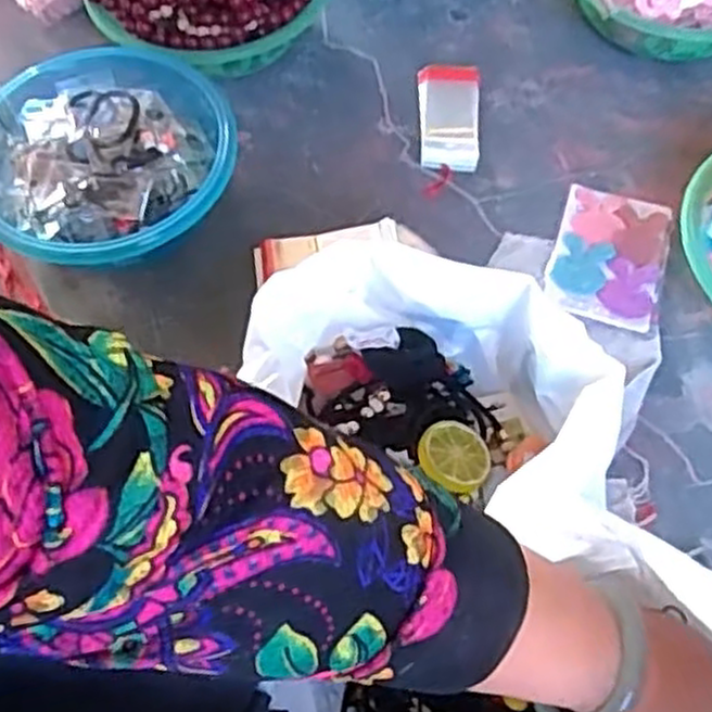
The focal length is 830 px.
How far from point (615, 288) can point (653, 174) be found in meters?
0.143

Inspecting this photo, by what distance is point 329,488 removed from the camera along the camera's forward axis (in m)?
0.280

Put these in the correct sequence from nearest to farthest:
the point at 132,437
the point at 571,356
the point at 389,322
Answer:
the point at 132,437 → the point at 571,356 → the point at 389,322

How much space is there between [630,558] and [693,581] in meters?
0.117

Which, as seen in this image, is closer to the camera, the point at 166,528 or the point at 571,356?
the point at 166,528

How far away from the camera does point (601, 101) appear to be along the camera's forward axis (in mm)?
832

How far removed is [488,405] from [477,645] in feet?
0.991

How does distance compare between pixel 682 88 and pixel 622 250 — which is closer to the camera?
pixel 622 250

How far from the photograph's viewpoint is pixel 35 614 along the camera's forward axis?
23.3 cm

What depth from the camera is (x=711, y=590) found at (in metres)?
0.340

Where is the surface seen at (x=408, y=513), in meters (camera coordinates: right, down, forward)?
(0.020, 0.059, 0.307)

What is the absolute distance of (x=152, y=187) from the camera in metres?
0.699

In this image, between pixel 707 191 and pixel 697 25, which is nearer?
pixel 707 191

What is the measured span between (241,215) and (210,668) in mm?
545

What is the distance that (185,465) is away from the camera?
0.811ft

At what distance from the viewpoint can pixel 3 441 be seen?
8.05 inches

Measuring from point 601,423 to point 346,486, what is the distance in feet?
0.874

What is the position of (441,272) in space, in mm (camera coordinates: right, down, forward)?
(57, -55, 553)

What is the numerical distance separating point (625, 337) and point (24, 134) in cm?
54.8

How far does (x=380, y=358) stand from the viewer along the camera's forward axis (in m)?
0.593

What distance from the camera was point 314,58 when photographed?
856 millimetres

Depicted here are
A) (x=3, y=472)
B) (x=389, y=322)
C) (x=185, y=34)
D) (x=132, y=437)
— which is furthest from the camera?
(x=185, y=34)

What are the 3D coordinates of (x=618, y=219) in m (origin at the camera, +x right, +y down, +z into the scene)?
(0.236, -0.123, 0.753)
